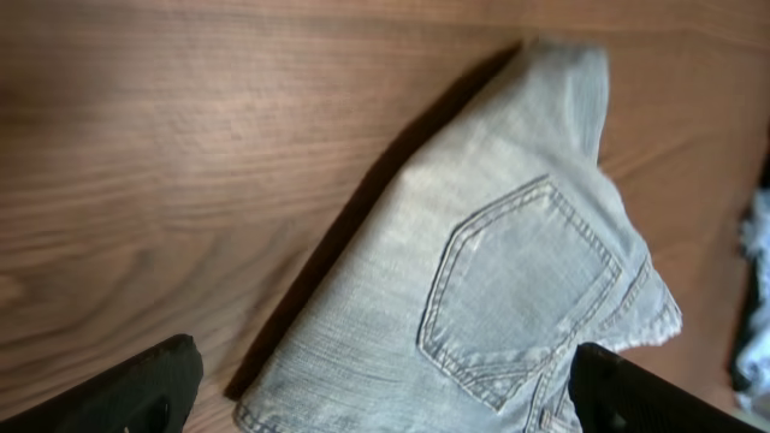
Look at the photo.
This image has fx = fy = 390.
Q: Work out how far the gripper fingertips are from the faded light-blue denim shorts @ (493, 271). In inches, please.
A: ~5.6 inches
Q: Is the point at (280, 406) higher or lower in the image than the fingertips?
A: lower
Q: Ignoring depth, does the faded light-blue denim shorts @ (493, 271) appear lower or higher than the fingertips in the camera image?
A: higher
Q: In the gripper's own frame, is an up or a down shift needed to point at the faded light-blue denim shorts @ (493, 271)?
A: down
